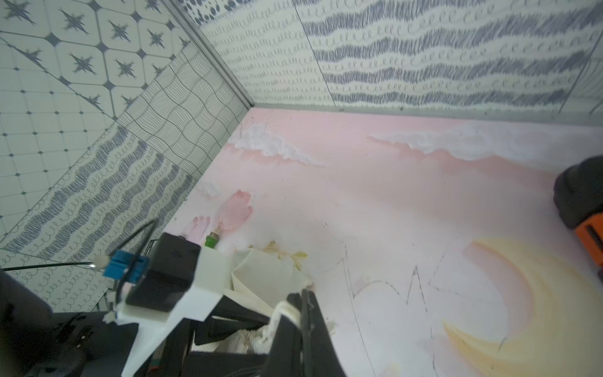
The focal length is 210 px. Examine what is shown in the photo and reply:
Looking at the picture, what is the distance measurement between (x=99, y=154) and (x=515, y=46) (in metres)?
0.880

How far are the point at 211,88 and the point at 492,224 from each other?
81.3cm

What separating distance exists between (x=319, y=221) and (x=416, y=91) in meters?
0.314

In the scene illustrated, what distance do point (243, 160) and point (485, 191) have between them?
0.564 meters

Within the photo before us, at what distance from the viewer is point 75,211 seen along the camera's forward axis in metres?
0.548

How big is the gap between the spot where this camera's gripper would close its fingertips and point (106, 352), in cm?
16.0

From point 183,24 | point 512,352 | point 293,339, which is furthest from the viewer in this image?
point 183,24

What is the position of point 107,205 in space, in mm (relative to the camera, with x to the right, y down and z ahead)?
(-539, 58, 594)

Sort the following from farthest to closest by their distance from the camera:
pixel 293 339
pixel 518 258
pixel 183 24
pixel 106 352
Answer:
pixel 183 24
pixel 518 258
pixel 106 352
pixel 293 339

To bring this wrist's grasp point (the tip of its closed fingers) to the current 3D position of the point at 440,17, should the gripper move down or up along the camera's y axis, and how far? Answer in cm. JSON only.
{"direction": "up", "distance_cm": 28.0}

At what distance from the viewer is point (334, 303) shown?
1.084ft

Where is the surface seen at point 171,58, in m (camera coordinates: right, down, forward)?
(-0.383, -0.350, 0.632)

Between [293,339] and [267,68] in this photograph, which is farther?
[267,68]

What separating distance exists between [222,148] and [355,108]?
0.467 m

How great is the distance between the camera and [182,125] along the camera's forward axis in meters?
0.694

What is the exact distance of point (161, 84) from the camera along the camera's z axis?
0.627m

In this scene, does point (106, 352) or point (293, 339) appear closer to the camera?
point (293, 339)

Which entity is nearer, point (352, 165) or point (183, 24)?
point (352, 165)

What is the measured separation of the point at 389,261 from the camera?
1.060 ft

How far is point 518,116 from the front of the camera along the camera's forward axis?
351 millimetres

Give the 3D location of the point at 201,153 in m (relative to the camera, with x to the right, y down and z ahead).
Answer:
(-0.352, -0.103, 0.760)

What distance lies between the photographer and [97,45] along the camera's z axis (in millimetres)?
514

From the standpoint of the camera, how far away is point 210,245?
0.505m

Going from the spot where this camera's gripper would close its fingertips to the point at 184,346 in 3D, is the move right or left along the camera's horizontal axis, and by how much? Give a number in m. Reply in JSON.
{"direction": "left", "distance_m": 0.093}

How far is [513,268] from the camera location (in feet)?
0.839

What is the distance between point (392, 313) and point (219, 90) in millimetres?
789

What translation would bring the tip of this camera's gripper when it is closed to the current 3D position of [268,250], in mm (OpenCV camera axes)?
(-64, 78, 344)
